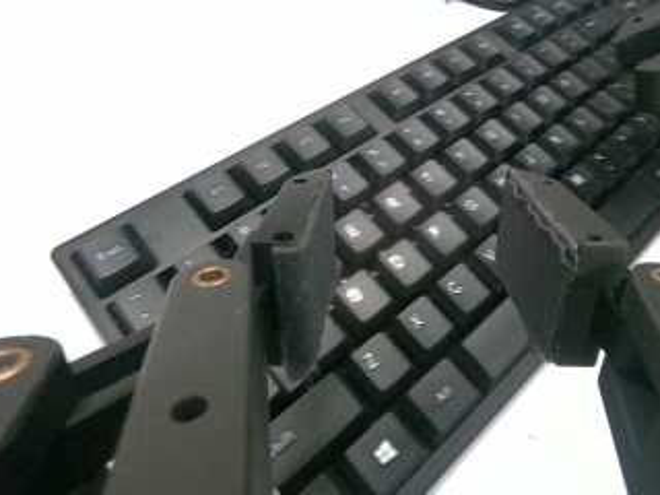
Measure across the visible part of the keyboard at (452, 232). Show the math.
Real size ~ 13.3 cm
Opposite edges: (375, 81), (528, 379)
Size in the image = sqrt((528 - 375)**2 + (379 - 81)**2) = 335 px
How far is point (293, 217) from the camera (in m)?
0.087
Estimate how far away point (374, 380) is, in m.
0.130
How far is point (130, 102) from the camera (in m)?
0.190
